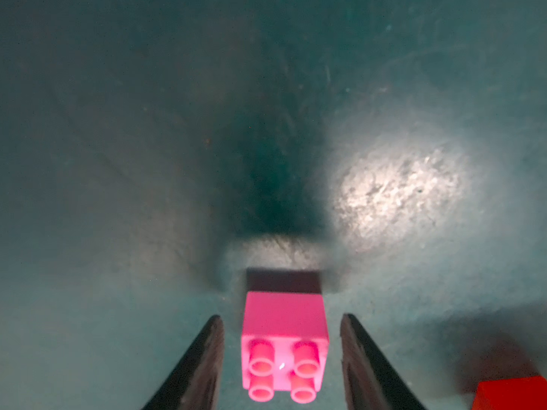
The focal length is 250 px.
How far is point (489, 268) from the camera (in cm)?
9.5
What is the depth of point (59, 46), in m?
0.065
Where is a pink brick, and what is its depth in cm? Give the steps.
Position in the image: (284, 339)
Edges: (283, 390), (287, 293)
Apparent size = √((287 − 283)² + (390 − 293)²) = 97 px
True size ≈ 3.5 cm
Depth = focal length × true size / apparent size = 250 × 3.5 / 97 = 9.0 cm
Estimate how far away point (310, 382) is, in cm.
9.2
